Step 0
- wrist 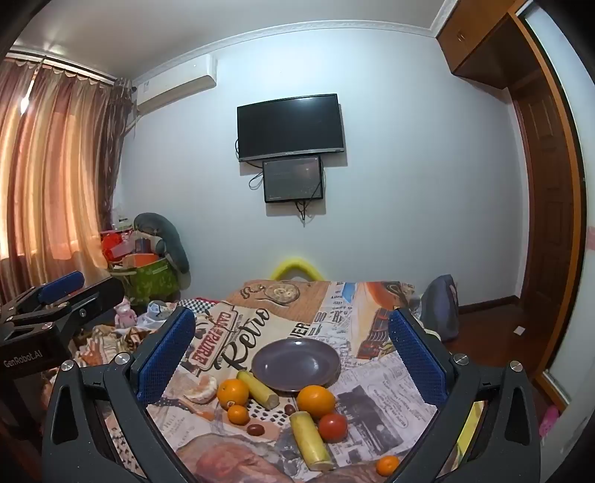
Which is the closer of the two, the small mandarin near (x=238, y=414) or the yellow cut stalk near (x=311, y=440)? The yellow cut stalk, I think.
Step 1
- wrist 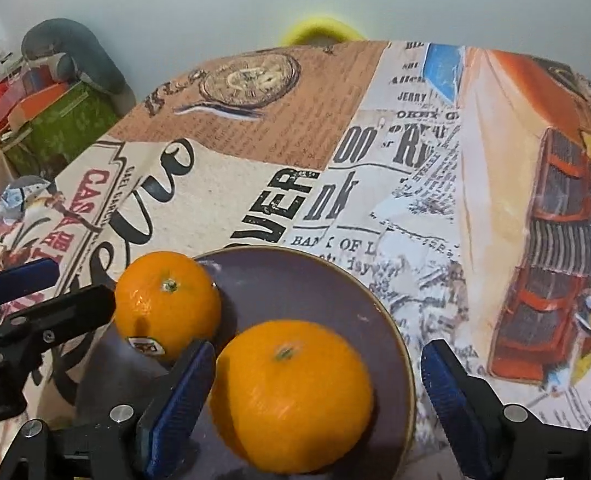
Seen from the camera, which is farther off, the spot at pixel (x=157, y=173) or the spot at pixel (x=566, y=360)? The spot at pixel (x=157, y=173).
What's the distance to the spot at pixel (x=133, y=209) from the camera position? 28.9 centimeters, roughly.
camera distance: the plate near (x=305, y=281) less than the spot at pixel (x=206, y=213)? Yep
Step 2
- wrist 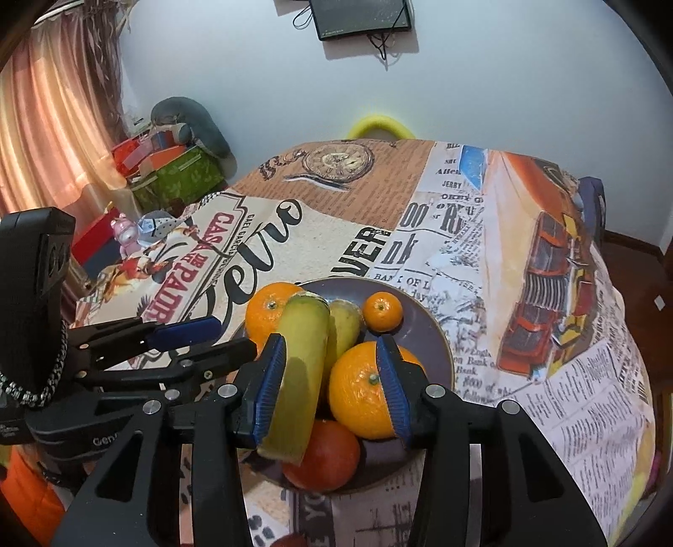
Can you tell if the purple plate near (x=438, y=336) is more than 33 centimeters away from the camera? Nope
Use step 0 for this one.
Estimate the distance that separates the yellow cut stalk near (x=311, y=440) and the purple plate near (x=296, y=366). approx 22.1 centimeters
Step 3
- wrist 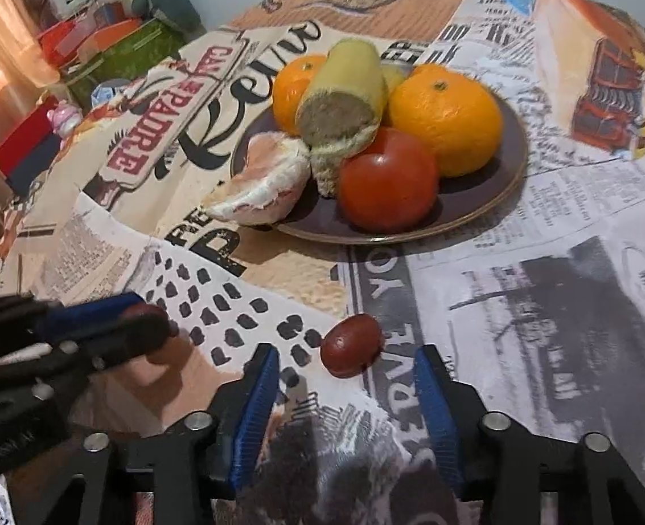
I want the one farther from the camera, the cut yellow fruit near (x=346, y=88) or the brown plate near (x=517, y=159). I'd go with the brown plate.
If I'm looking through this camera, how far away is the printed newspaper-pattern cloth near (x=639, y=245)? Its depth is about 13.4 centimeters.
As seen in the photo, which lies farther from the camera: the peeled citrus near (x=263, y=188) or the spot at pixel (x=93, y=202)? The spot at pixel (x=93, y=202).
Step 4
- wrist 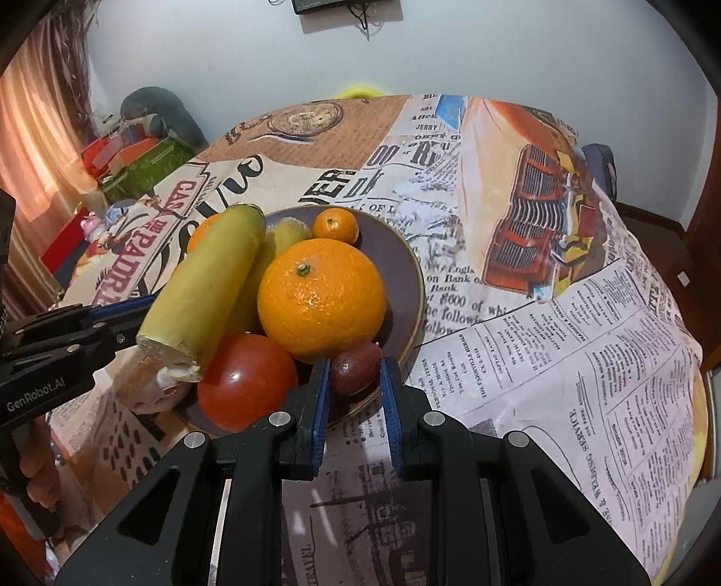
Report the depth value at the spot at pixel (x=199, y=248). The spot at pixel (x=199, y=248) sits about 12.1 centimeters away.
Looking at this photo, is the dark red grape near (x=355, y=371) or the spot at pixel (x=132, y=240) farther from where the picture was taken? The spot at pixel (x=132, y=240), I'd say.
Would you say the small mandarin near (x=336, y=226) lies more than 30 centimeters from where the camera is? Nope
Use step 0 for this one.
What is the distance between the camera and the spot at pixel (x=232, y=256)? Maybe 169.8 centimeters.
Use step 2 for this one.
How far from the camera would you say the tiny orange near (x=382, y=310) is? Looks like 20.6 centimeters.
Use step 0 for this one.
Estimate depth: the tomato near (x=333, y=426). It's 26.5 centimeters away.
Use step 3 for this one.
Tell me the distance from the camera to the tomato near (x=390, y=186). It's about 14.5 centimeters away.
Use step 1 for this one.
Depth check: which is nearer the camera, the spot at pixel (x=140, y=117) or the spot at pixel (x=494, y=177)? That's the spot at pixel (x=494, y=177).
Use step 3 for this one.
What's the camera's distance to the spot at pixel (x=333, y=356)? Roughly 13.4 centimeters.
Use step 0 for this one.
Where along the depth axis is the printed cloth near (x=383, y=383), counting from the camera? Somewhere near 37.7 centimeters.
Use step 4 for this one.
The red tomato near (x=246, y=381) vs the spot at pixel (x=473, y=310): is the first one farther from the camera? Nope
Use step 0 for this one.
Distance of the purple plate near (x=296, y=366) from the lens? I'd estimate 46.4 centimeters.
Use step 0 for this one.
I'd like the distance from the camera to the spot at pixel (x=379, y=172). The spot at pixel (x=379, y=172) sits about 143.2 centimeters away.
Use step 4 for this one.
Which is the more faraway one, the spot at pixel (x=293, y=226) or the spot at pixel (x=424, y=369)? Farther: the spot at pixel (x=293, y=226)
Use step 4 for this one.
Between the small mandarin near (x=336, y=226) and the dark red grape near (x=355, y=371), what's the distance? 10.9 centimeters or so.
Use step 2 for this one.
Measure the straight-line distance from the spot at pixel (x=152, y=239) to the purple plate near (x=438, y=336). Around 70.4 centimeters.
